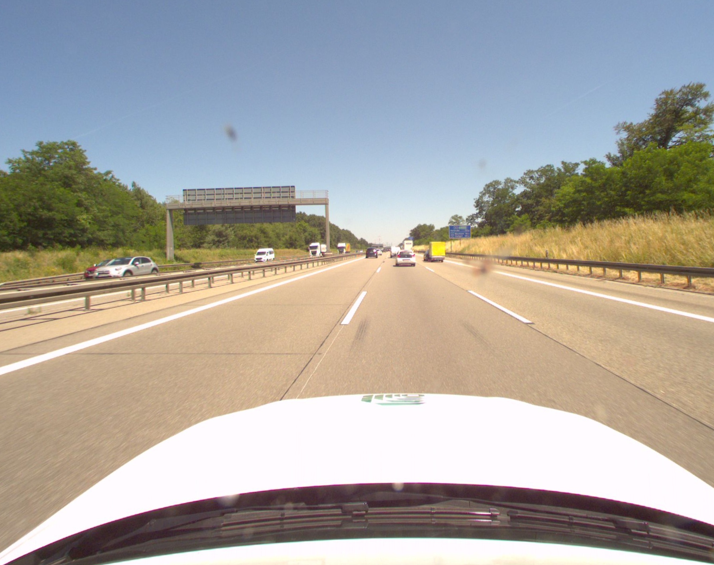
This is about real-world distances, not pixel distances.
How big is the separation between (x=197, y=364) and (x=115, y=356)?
149cm

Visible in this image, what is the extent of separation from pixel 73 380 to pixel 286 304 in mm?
6044

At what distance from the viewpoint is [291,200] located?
4811cm

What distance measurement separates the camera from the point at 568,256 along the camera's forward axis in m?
25.4

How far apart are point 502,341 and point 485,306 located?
3.51 metres

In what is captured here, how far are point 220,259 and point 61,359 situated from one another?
6262 cm

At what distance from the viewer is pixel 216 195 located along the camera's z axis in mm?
50143

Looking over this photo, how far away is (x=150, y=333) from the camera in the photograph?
7394mm

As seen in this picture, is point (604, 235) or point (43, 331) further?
point (604, 235)

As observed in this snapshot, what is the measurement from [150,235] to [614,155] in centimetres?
8391

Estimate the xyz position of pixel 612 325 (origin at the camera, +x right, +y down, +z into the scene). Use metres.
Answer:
(4.83, 0.80, 7.02)

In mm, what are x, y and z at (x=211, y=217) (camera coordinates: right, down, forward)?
(-18199, -8250, 50439)

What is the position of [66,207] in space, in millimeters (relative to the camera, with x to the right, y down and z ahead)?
(-29834, -7777, 42259)

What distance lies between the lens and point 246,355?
5.68 meters

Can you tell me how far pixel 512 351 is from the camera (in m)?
5.45

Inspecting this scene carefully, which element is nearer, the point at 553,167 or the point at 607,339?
the point at 607,339

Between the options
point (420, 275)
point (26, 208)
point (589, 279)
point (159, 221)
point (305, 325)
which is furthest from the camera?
point (159, 221)

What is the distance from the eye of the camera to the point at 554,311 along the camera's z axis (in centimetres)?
872

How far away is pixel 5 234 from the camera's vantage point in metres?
37.2

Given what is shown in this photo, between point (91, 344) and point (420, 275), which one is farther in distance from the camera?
point (420, 275)

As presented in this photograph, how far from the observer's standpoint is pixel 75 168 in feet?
171

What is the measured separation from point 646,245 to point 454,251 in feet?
180

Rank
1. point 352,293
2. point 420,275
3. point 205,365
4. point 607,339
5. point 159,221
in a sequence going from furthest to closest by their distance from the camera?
point 159,221
point 420,275
point 352,293
point 607,339
point 205,365
